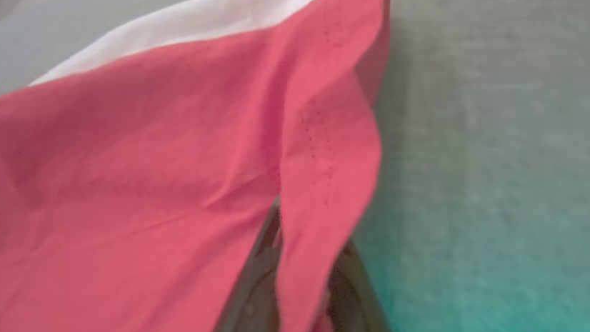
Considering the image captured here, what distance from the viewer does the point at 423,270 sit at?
8.5 cm

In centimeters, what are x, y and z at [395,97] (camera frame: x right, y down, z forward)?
(3.2, -2.2, 11.2)

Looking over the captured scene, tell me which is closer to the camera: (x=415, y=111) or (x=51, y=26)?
(x=415, y=111)

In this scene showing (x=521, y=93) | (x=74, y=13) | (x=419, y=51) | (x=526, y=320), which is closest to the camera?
(x=526, y=320)

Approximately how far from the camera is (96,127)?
0.453 ft

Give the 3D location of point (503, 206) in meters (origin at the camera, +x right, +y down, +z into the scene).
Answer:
(0.051, 0.010, 0.085)

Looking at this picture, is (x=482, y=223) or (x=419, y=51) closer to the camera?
(x=482, y=223)

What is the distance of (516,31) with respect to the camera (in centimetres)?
10.7

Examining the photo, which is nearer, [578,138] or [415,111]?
[578,138]

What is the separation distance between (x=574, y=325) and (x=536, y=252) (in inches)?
0.63

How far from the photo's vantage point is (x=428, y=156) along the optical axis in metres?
0.098

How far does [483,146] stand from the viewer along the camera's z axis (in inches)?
3.68

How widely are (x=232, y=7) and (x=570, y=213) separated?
129 millimetres

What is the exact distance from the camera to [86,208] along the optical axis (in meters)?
0.134

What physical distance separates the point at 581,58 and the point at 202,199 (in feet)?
0.391

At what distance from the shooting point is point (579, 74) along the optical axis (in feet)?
0.305

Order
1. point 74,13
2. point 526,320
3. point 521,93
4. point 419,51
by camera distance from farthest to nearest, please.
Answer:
point 74,13, point 419,51, point 521,93, point 526,320

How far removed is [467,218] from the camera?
3.41 inches

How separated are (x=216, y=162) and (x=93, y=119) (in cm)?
6.0

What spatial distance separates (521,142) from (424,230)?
3.4cm

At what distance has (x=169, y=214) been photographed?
0.120 meters

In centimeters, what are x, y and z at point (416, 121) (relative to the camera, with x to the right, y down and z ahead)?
(3.6, -1.3, 10.5)

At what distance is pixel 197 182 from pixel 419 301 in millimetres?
76
